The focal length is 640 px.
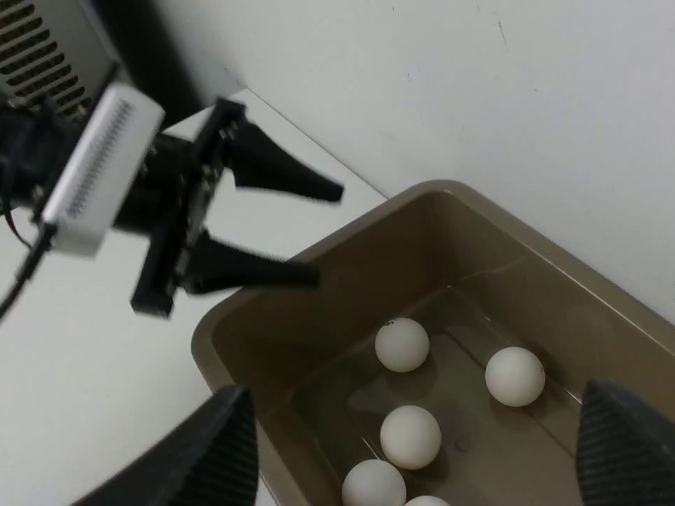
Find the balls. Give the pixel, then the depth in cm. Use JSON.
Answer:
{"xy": [409, 436], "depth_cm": 40.6}

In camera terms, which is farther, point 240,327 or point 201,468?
point 240,327

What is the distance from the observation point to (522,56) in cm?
36.2

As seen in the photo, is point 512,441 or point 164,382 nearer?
point 512,441

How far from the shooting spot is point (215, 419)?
0.10 metres

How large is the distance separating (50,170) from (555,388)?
0.35 meters

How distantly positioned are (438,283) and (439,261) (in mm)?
22

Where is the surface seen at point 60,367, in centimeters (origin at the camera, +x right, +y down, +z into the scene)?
(-23.7, 9.9, 57.4)

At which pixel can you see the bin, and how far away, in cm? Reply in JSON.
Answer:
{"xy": [325, 242], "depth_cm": 46.1}

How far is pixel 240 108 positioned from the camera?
15.71 inches

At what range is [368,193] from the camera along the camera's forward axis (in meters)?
0.65

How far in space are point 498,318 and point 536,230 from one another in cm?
8.7

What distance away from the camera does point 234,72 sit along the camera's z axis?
0.85 meters

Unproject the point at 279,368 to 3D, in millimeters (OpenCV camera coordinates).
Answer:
(-42, 85, 473)

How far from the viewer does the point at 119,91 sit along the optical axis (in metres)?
0.29

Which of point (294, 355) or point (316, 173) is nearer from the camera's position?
point (316, 173)

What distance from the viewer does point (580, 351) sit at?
0.41 meters

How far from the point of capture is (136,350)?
1.871 feet

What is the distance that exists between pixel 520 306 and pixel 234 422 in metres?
0.38
